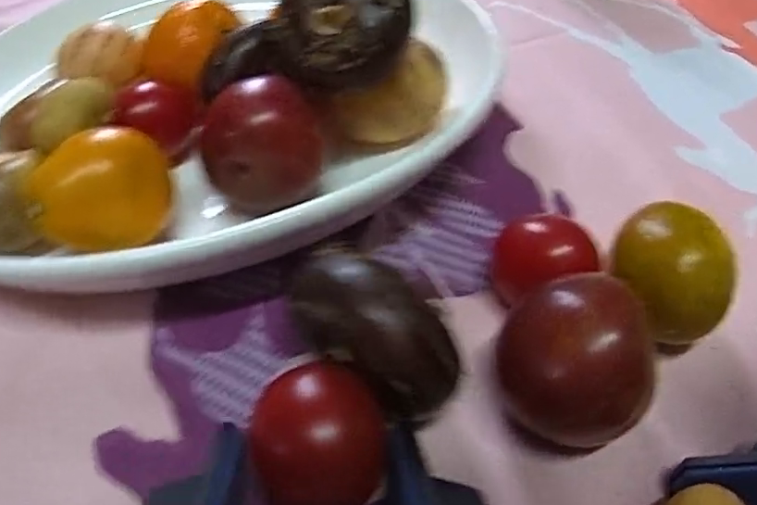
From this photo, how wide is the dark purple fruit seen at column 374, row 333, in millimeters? About 22 millimeters
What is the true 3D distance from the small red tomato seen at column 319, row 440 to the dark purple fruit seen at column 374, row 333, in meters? About 0.023 meters
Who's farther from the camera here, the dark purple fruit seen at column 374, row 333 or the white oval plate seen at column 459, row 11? The white oval plate
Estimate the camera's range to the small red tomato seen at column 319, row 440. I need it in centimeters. About 10.8 centimeters
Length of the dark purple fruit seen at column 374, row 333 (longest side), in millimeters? About 42 millimeters
